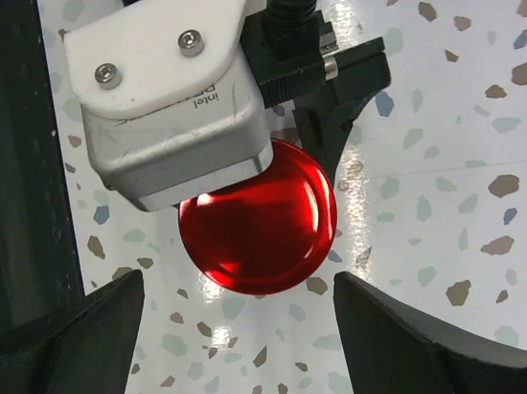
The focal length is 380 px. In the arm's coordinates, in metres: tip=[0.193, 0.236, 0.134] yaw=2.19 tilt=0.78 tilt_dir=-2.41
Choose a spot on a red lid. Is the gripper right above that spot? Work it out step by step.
Red lid: pixel (257, 234)
Going straight down, the gripper lands at: (237, 278)
Offset right in the image ~ 0.008 m
Offset up in the image ~ 0.018 m
Image right, in the arm's axes = (cos(yaw), sin(yaw)) = (cos(2.19), sin(2.19)) = (-0.580, 0.814)
Image up, in the arm's axes = (-sin(yaw), cos(yaw)) = (-0.814, -0.580)
Move = offset right * image right + offset up * image up = 0.008 * (-0.580, 0.814) + 0.018 * (-0.814, -0.580) = (-0.019, -0.004) m
Goal = tip + move = (0.193, 0.236) + (-0.019, -0.004) = (0.174, 0.232) m
Length of the move = sqrt((-0.019)**2 + (-0.004)**2) = 0.019 m
Lined up (within 0.02 m)? 0.019 < 0.02, so yes
